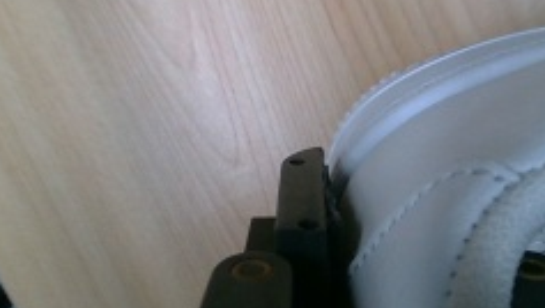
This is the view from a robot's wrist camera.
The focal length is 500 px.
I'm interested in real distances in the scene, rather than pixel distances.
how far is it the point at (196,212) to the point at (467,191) roughly 148 mm
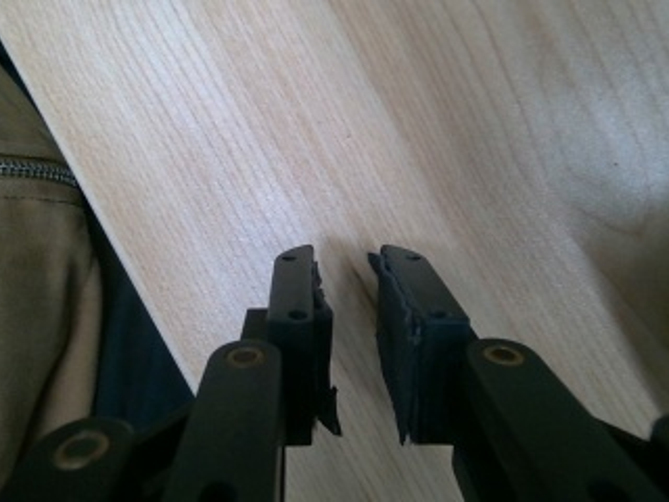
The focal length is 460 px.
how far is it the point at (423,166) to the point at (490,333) roughly 44 mm
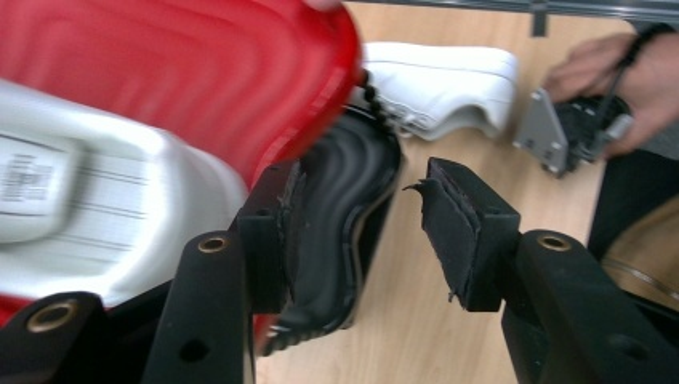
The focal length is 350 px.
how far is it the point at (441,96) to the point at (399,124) roughly 66 mm
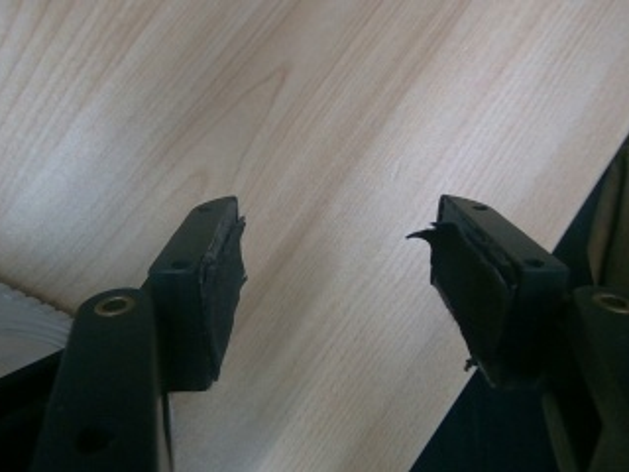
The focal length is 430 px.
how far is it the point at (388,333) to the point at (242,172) roughly 82 mm
